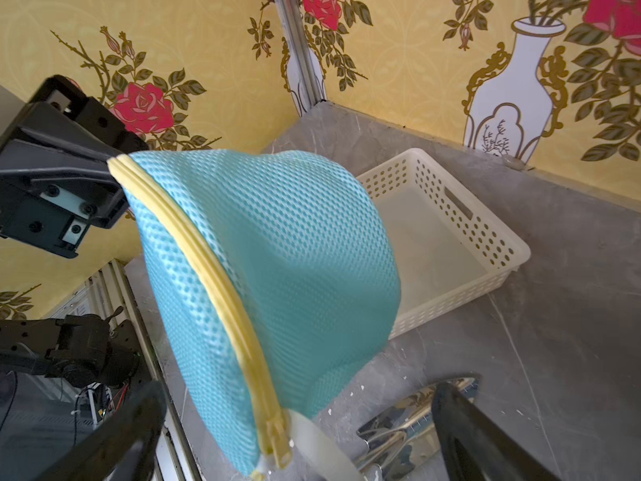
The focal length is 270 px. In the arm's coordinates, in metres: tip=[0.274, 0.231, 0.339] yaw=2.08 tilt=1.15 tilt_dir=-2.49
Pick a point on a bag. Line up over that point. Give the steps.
Bag: pixel (276, 257)
Spot straight below the gripper: (369, 451)
Offset right in the image ≈ -0.009 m
Offset up in the image ≈ 0.054 m
Image right, in the arm's axes = (cos(yaw), sin(yaw)) = (cos(2.08), sin(2.08)) = (-0.487, 0.873)
Image up, in the arm's axes = (-sin(yaw), cos(yaw)) = (-0.873, -0.487)
Move = offset right * image right + offset up * image up = -0.009 * (-0.487, 0.873) + 0.054 * (-0.873, -0.487) = (-0.043, -0.034) m
New position = tip + move = (0.274, 0.231) + (-0.043, -0.034) = (0.231, 0.197) m
Length of the move = sqrt((-0.043)^2 + (-0.034)^2) = 0.055 m
Lined up before moving (within 0.02 m)? 0.055 >= 0.02, so no
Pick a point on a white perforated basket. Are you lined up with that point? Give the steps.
White perforated basket: pixel (463, 233)
Spot straight below the gripper: (369, 451)
Offset right in the image ≈ 0.193 m
Offset up in the image ≈ 0.268 m
Image right, in the arm's axes = (cos(yaw), sin(yaw)) = (cos(2.08), sin(2.08)) = (-0.487, 0.873)
Image up, in the arm's axes = (-sin(yaw), cos(yaw)) = (-0.873, -0.487)
Move = offset right * image right + offset up * image up = 0.193 * (-0.487, 0.873) + 0.268 * (-0.873, -0.487) = (-0.328, 0.038) m
New position = tip + move = (0.274, 0.231) + (-0.328, 0.038) = (-0.054, 0.269) m
Length of the move = sqrt((-0.328)^2 + 0.038^2) = 0.330 m
Lined up (within 0.02 m)? 0.330 >= 0.02, so no
